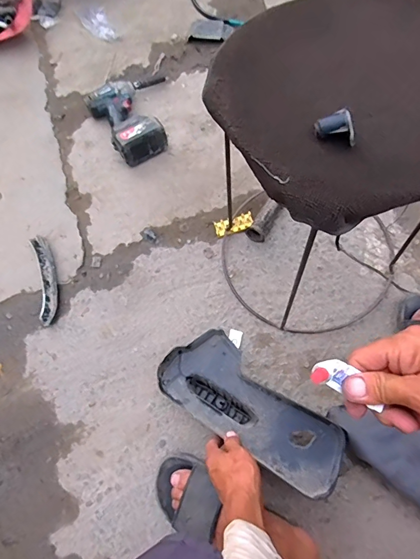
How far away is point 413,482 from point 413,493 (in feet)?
0.055

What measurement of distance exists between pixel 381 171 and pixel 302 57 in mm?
165

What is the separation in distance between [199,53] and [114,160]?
393mm

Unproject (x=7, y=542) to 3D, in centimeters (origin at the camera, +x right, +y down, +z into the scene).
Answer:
(-35.0, 45.7, 69.2)

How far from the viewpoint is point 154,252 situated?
2.871 feet

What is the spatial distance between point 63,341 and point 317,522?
1.852 ft

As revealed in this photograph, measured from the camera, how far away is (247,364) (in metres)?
0.763

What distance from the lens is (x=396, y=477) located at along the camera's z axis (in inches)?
24.39

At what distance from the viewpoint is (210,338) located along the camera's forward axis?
0.698 meters

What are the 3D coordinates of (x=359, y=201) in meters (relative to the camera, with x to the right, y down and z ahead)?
(0.142, -0.074, 0.379)

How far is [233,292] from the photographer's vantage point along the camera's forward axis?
817mm

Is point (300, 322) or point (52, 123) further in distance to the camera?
point (52, 123)

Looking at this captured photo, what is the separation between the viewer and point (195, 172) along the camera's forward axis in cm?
93.7

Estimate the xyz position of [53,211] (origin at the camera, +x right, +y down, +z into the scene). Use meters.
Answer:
(-0.363, -0.157, 0.926)

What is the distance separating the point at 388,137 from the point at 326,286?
43.1cm

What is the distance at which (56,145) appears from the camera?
100.2cm

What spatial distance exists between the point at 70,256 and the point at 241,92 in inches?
22.89

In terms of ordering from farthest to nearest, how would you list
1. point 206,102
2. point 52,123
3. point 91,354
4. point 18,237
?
1. point 52,123
2. point 18,237
3. point 91,354
4. point 206,102

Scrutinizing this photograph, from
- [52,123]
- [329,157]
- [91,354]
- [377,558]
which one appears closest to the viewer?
[329,157]

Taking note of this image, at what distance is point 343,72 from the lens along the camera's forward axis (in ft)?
1.430

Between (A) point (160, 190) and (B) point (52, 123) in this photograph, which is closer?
(A) point (160, 190)

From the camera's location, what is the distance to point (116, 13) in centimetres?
114.6

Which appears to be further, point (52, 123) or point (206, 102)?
point (52, 123)
